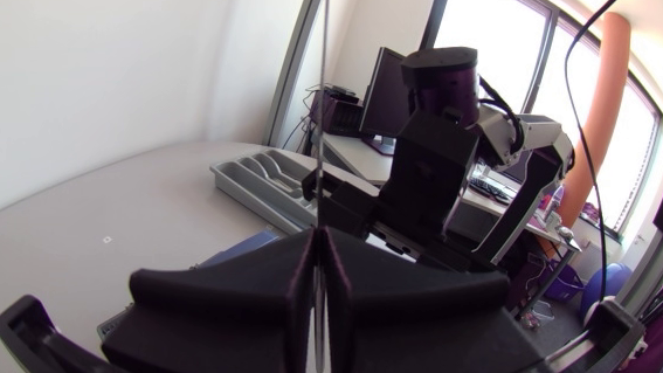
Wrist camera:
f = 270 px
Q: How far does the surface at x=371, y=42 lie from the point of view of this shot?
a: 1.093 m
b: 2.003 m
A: b: 2.003 m
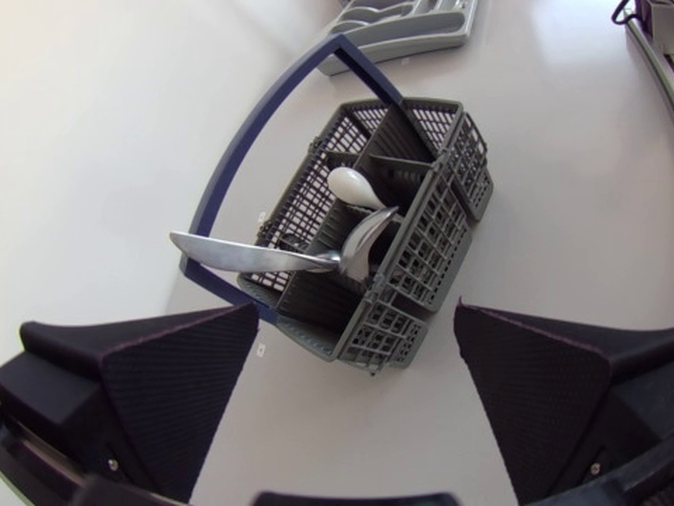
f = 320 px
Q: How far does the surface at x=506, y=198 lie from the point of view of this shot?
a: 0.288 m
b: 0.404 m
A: a: 0.288 m
